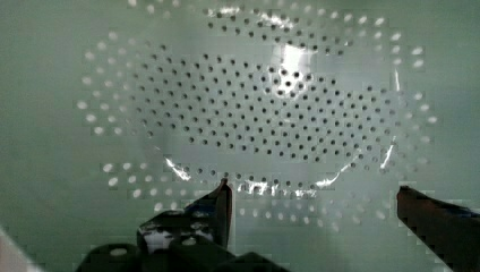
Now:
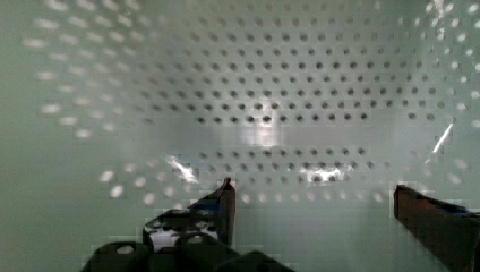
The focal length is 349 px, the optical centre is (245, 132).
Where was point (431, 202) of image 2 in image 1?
on the gripper
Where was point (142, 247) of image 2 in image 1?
on the gripper
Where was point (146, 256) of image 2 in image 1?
on the gripper
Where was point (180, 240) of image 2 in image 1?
on the gripper
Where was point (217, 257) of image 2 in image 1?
on the gripper
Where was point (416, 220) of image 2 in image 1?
on the gripper
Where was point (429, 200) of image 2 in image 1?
on the gripper
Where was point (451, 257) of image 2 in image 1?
on the gripper
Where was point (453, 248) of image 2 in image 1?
on the gripper
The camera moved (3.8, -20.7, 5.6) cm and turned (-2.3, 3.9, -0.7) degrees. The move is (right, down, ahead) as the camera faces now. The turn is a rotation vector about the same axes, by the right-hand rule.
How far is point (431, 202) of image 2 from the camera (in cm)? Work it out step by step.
In image 1: it moves with the camera, so can't triangulate
Estimated depth ≈ 14.3 cm
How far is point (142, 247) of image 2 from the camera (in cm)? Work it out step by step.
In image 1: it moves with the camera, so can't triangulate
Estimated depth ≈ 9.9 cm
